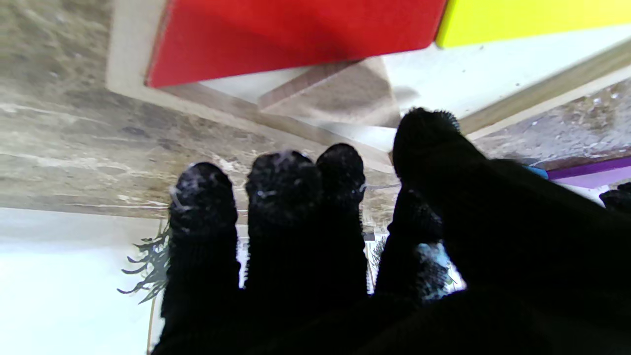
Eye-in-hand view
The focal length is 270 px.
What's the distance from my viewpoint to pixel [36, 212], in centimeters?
about 27 centimeters
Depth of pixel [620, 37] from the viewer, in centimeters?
about 10 centimeters
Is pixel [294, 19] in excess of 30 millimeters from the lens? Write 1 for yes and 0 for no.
1
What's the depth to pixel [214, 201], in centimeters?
about 9 centimeters
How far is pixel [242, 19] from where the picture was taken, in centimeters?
about 8 centimeters
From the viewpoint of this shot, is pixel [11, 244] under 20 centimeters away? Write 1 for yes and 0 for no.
0
